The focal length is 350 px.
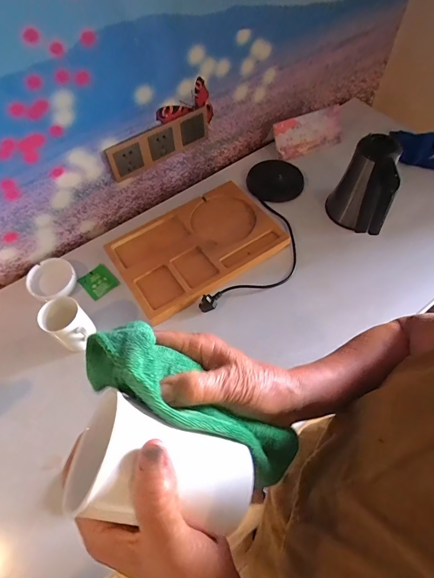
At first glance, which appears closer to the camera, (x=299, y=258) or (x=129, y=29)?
(x=129, y=29)

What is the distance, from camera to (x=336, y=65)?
2.337ft

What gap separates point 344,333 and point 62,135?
61.3cm

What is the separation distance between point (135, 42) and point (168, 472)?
23.59 inches

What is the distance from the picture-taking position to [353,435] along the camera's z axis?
0.928ft

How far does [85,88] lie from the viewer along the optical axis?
551 millimetres

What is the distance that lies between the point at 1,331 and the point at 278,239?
572 millimetres

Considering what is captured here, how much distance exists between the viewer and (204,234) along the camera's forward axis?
732 mm

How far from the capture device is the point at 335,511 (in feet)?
0.812

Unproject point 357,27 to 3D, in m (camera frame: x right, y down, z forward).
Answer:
(0.271, -0.504, 0.662)

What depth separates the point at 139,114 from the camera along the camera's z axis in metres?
0.638

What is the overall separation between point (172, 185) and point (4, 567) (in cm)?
73.2

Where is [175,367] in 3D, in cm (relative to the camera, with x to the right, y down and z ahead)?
(-3.0, 5.6, 24.8)

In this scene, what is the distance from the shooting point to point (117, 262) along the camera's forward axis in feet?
2.329

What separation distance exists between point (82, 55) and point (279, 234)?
0.456 m

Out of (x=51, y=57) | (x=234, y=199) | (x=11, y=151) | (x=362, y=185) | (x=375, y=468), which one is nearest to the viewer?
(x=375, y=468)

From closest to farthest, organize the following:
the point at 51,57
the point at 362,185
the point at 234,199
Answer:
the point at 51,57 < the point at 362,185 < the point at 234,199

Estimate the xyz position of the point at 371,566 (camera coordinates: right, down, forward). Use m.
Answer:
(0.091, 0.163, 0.204)

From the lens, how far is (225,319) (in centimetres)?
65.5

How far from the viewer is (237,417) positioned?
25.5 cm

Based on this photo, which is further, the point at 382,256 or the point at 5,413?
the point at 382,256

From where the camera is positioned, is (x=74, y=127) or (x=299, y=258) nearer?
(x=74, y=127)

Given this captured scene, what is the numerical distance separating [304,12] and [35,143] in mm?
523
